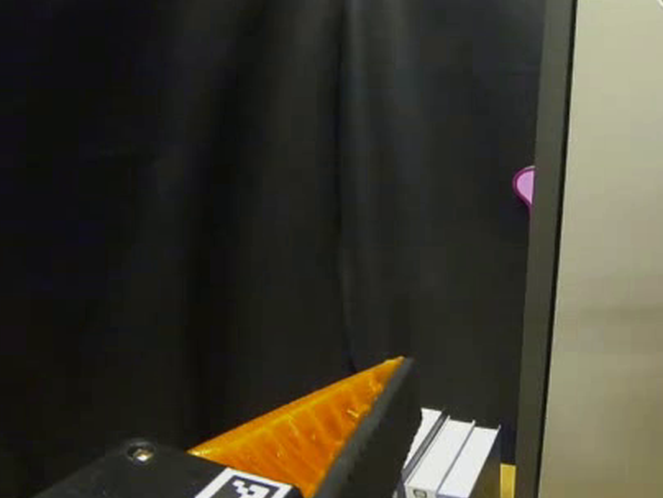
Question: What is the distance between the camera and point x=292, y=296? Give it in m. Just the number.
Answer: 0.791

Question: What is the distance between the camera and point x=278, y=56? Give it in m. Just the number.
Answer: 0.667

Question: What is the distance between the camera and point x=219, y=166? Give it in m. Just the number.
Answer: 0.640

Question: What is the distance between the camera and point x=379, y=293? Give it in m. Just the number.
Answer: 0.848

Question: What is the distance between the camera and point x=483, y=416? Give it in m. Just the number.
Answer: 0.834

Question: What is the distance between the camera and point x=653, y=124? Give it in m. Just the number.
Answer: 0.217

